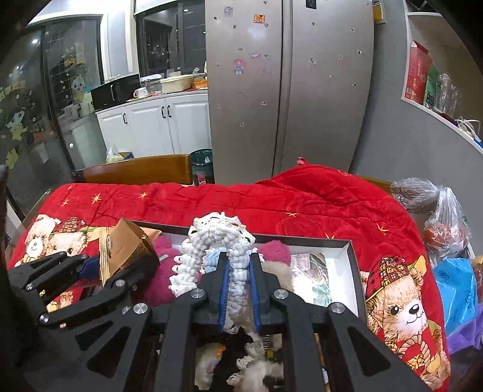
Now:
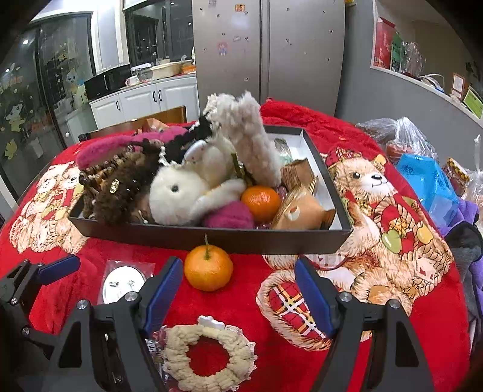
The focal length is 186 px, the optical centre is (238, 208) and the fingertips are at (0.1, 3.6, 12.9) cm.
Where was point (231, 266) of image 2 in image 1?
out of view
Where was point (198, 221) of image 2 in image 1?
out of view
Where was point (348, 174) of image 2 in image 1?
[387, 308]
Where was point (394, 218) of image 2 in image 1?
[413, 356]
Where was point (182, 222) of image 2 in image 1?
out of view
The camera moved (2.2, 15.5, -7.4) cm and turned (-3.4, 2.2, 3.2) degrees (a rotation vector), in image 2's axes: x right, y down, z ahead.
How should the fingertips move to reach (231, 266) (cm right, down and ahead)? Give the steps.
In image 1: out of view, so can't triangulate
Estimated depth ≈ 14.4 cm
Right of the camera ≈ -0.6 cm
Down from the camera ≈ 4.7 cm
Offset = (right, down, depth) - fingertips = (-0.6, 4.7, 14.4) - (0.1, 3.6, 12.9) = (-0.7, 1.1, 1.5) cm
Between the fingers? maybe
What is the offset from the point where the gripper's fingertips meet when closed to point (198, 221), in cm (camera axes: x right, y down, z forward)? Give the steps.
In image 1: out of view, so can't triangulate
Estimated depth ≈ 15.1 cm
Right of the camera = (x - centre x) × depth / focal length = (198 - 238) × 15.1 / 186 = -3.2 cm
Down from the camera = (y - centre y) × depth / focal length = (221 - 208) × 15.1 / 186 = 1.1 cm
Offset = (right, down, depth) - fingertips = (-3.2, 1.1, 15.1) - (0.1, 3.6, 12.9) = (-3.3, -2.5, 2.2) cm
Between the fingers? no
